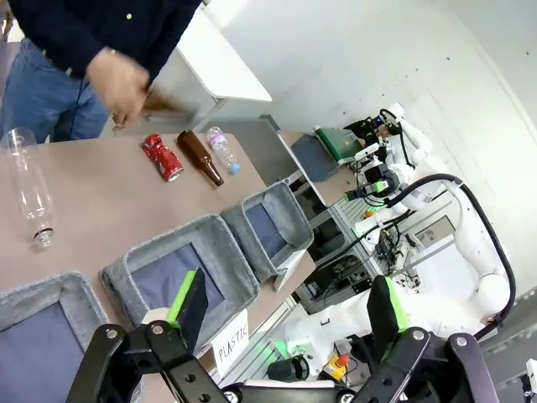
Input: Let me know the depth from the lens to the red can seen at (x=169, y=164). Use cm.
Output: Roughly 75.2 cm.
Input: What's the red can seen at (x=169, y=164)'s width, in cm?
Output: Roughly 5.3 cm.
